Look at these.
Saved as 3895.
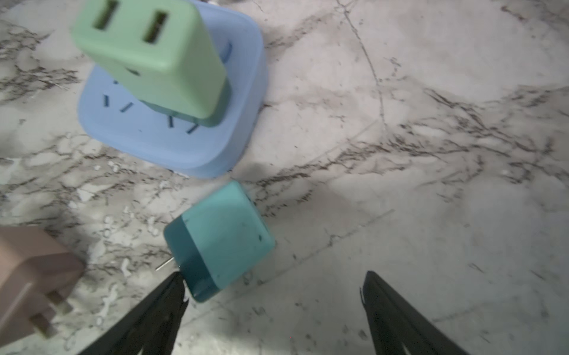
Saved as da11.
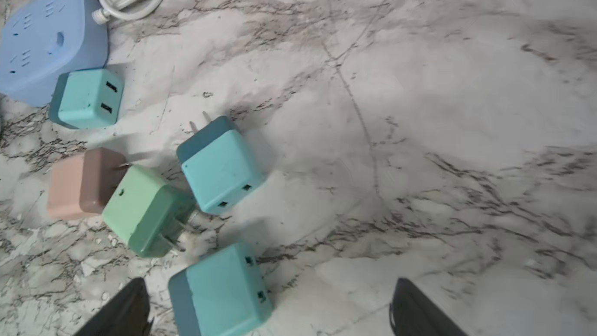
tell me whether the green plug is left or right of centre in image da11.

Left.

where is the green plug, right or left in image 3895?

Left.

